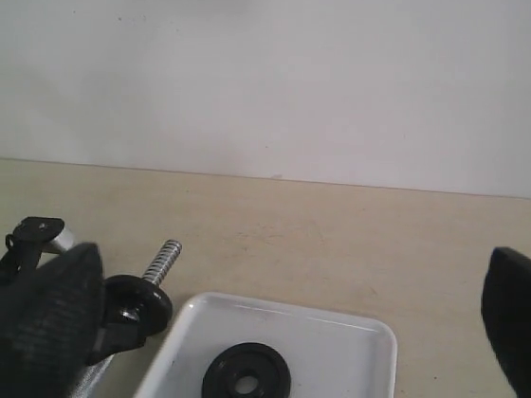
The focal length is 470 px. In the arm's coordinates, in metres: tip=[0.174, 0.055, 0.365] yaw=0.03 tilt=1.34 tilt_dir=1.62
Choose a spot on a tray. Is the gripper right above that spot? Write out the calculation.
Tray: pixel (332, 352)
Spot straight below the gripper: below the picture
Gap right in the picture ≈ 0.003 m
Gap up in the picture ≈ 0.227 m
Picture right, in the arm's axes = (cos(yaw), sin(yaw)) = (cos(0.03), sin(0.03)) = (1.000, 0.030)
Picture up, in the arm's axes = (-sin(yaw), cos(yaw)) = (-0.030, 1.000)
Move = gap right · picture right + gap up · picture up = 0.003 · (1.000, 0.030) + 0.227 · (-0.030, 1.000) = (-0.004, 0.227) m
New position = tip + move = (0.174, 0.055) + (-0.004, 0.227) = (0.170, 0.282) m
Length of the move = √((-0.004)² + 0.227²) = 0.227 m
Lined up (within 0.02 m)? 0.227 ≥ 0.02, so no
